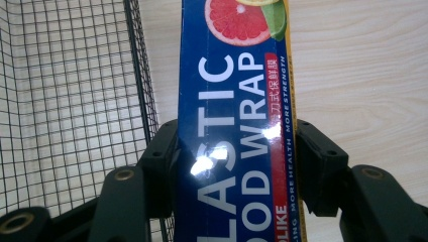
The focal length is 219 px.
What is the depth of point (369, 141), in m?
0.27
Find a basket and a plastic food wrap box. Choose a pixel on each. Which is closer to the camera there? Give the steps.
Basket: at (65, 101), depth ≈ 24.4 cm
Plastic food wrap box: at (237, 125), depth ≈ 8.5 cm
Depths: 8.5 < 24.4
Closer to the camera: plastic food wrap box
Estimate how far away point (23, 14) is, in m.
0.25
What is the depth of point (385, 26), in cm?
28.9
